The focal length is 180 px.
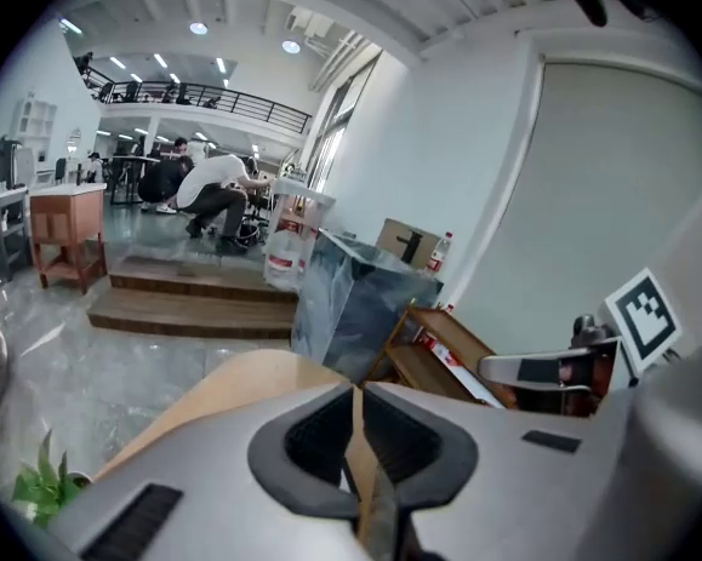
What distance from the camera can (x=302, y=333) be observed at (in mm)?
1022

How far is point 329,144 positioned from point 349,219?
3.323 meters

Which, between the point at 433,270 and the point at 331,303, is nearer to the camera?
the point at 331,303

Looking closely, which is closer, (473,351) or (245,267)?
(473,351)

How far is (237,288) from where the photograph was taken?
127.9 centimetres

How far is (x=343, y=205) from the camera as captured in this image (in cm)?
202.1

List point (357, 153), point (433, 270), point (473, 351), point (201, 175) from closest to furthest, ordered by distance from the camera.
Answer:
point (473, 351)
point (433, 270)
point (201, 175)
point (357, 153)

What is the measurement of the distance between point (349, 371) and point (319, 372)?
334mm

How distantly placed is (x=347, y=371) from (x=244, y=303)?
0.978 m

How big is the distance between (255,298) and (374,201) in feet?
4.196

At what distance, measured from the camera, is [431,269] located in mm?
841

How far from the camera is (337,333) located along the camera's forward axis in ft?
2.282

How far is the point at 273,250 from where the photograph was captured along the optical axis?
141.9 centimetres

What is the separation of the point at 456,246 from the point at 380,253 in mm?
450

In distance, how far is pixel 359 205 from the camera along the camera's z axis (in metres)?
1.728

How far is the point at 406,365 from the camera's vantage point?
747 millimetres

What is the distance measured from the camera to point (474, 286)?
89.9 cm

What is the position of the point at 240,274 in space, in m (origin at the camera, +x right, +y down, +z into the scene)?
(-0.952, -0.060, 1.457)

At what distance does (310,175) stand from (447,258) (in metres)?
4.969

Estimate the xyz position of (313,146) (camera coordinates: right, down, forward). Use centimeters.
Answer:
(-118.1, -420.0, 499.5)

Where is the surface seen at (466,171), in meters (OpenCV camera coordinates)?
(0.614, -0.599, 0.815)

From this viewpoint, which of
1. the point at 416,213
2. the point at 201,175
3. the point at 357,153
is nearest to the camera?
the point at 416,213

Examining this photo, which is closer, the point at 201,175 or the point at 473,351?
the point at 473,351
